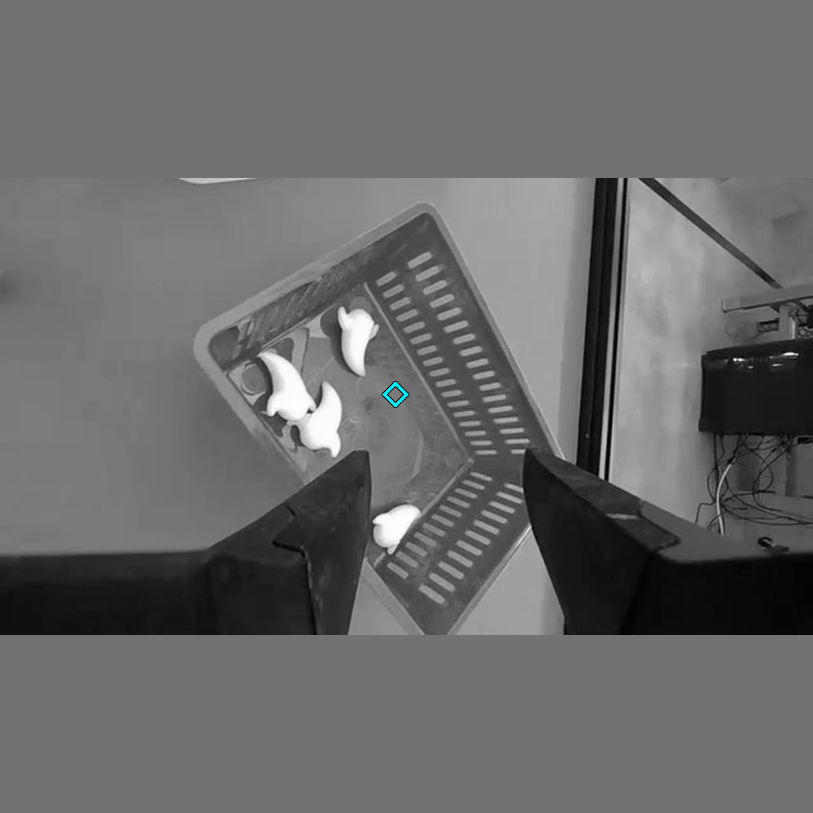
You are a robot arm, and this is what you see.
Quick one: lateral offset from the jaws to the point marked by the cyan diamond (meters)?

left by 0.016

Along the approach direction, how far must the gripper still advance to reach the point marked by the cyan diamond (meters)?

0.113

